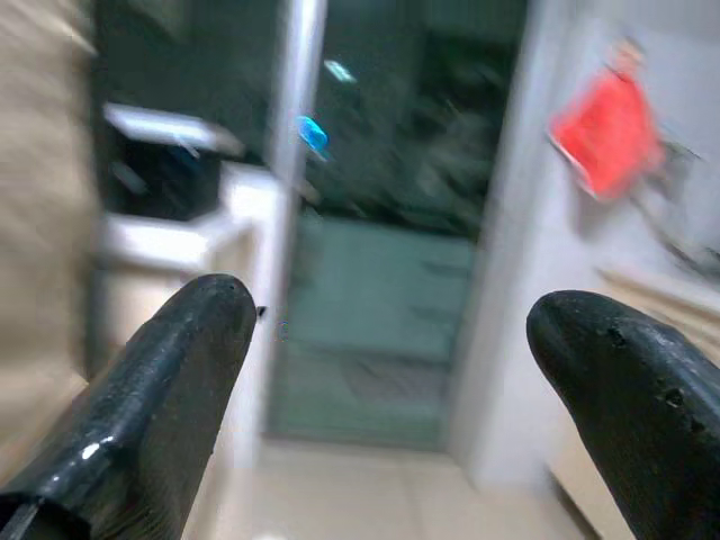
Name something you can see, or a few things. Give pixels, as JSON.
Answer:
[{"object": "glass door", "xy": [371, 305]}]

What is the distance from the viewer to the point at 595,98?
3.192 ft

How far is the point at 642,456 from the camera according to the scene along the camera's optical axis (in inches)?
2.69

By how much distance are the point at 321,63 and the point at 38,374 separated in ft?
3.018

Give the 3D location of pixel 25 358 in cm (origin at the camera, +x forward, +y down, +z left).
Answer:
(37.6, 8.0, 27.5)

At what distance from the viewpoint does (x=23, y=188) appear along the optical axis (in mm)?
349

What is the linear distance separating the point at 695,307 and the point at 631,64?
523 millimetres

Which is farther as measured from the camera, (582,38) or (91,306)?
(582,38)

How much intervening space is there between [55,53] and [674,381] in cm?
47.0

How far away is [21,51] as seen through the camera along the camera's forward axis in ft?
1.115

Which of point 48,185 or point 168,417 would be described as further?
point 48,185

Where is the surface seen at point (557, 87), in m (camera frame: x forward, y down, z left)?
(1.018, -0.393, -0.449)

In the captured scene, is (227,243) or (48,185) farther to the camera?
(227,243)

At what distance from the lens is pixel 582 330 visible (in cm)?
8.1

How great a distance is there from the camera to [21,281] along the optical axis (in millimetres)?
359

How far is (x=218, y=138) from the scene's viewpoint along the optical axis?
788 mm

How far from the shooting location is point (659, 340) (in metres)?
0.067

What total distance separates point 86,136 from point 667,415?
1.624ft
